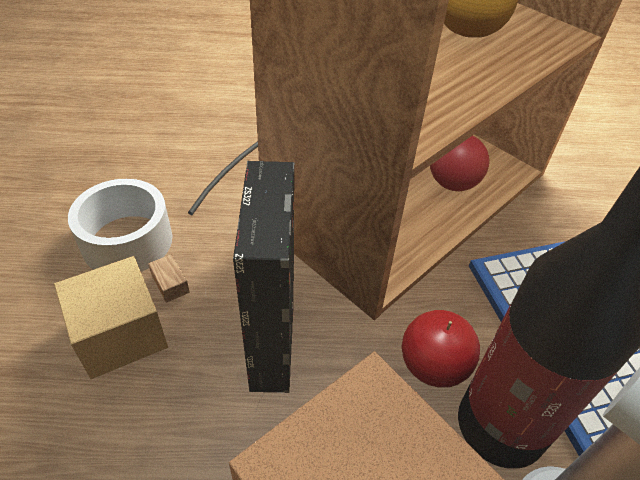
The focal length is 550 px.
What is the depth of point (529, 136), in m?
0.667
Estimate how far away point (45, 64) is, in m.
0.816
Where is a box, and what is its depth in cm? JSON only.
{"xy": [110, 317], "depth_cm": 45.6}
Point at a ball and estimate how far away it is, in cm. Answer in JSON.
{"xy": [462, 166], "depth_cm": 60.2}
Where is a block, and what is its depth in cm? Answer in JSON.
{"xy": [169, 278], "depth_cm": 53.5}
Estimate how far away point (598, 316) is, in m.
0.300
